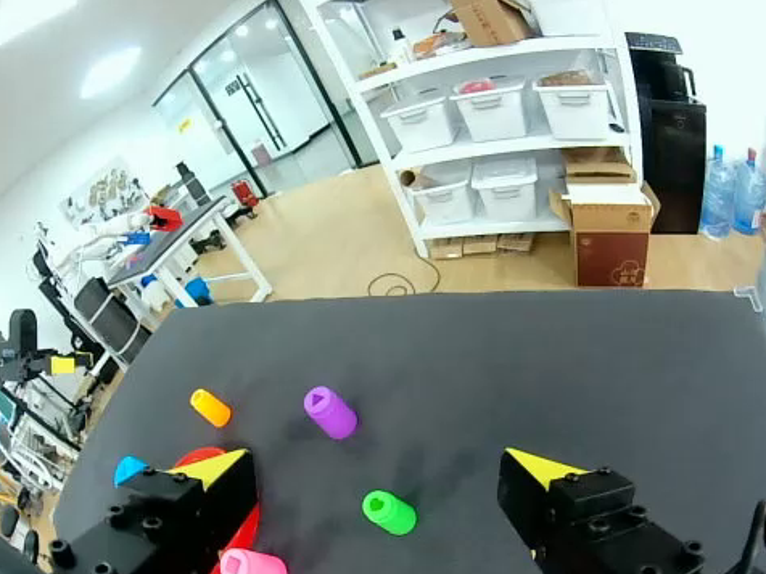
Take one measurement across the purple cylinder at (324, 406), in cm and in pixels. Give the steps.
True span ≈ 6.1 cm
Endpoints: (309, 391), (351, 433)
Span in pixels = √((351 − 309)² + (433 − 391)²) = 59 px
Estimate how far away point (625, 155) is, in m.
1.062
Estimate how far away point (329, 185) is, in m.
3.269
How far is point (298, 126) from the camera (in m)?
3.157
